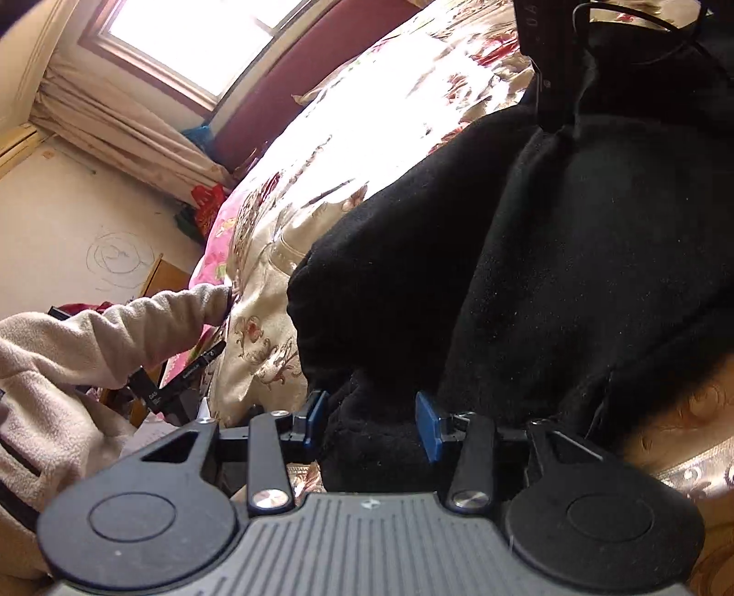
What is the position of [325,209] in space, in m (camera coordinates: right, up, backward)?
(-0.050, 0.126, -0.382)

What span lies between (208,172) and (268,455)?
2382mm

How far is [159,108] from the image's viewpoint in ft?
5.78

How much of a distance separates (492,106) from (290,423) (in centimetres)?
31.7

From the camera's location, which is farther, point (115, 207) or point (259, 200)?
point (115, 207)

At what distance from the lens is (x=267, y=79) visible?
1.71 meters

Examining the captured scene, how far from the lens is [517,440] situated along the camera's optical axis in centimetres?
8.4

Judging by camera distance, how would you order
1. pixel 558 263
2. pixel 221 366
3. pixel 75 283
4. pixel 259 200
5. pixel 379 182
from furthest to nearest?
pixel 75 283 → pixel 259 200 → pixel 221 366 → pixel 379 182 → pixel 558 263

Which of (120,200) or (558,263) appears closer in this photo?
(558,263)

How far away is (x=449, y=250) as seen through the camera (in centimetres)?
19.2

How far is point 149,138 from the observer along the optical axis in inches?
68.13

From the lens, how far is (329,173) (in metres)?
0.45

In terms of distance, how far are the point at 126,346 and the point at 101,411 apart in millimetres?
129

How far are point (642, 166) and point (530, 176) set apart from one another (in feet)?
0.22

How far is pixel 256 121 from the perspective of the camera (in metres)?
1.86

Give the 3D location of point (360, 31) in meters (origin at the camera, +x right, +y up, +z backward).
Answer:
(-0.049, 1.710, -1.507)

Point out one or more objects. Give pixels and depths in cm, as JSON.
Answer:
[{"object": "curtain", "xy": [114, 123], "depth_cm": 158.1}]

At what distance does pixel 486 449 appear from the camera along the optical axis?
7.8 centimetres
